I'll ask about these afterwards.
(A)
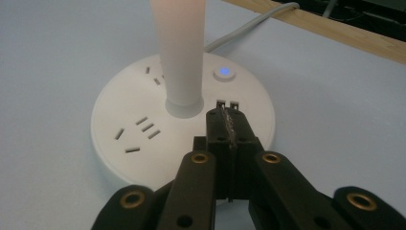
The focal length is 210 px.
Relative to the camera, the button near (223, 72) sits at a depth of 0.149 m.
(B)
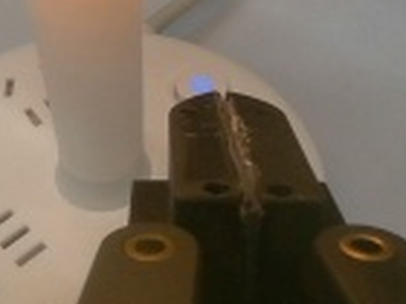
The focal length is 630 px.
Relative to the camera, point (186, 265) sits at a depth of 0.070 m.
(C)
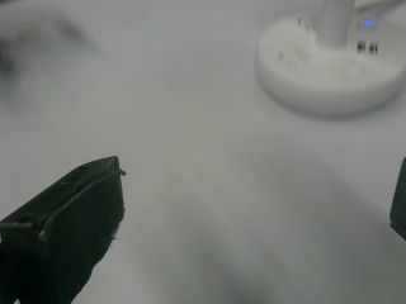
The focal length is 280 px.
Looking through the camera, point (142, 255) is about 0.160 m away.
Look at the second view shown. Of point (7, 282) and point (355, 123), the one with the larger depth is point (355, 123).
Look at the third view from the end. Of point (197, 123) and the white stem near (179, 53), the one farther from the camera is point (197, 123).
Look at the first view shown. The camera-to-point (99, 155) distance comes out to 0.109 m.
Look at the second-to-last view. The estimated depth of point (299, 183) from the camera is 0.083 m.
